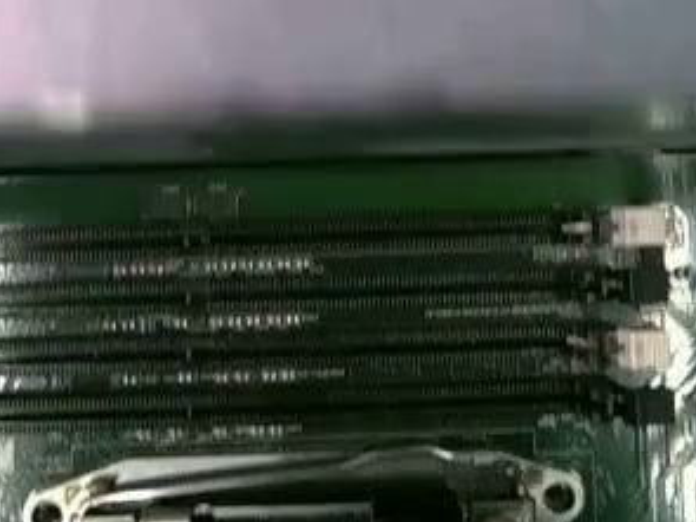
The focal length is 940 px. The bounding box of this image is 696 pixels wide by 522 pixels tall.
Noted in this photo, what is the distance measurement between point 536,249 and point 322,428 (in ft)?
0.169

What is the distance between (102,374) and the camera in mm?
175

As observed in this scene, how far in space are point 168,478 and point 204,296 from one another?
0.110 feet

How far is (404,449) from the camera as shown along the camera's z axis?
175 millimetres

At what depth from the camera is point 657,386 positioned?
0.539 ft

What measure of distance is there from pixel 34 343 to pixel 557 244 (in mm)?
98

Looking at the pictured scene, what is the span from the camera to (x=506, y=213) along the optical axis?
0.174 metres

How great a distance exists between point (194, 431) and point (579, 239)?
79mm

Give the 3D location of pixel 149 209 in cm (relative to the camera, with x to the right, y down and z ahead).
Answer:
(-3.7, -1.0, 17.4)

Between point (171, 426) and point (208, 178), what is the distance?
4.6cm

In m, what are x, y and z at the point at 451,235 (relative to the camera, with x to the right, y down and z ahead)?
(0.019, -0.005, 0.174)

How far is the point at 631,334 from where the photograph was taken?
15.9 centimetres

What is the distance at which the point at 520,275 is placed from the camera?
0.569 feet

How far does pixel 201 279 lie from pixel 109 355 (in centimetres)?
2.2

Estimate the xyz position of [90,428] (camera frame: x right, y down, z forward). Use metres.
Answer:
(-0.047, 0.030, 0.176)

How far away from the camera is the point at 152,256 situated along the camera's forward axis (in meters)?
0.174

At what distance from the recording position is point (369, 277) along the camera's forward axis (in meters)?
0.174

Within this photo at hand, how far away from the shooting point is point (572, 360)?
17.3 cm
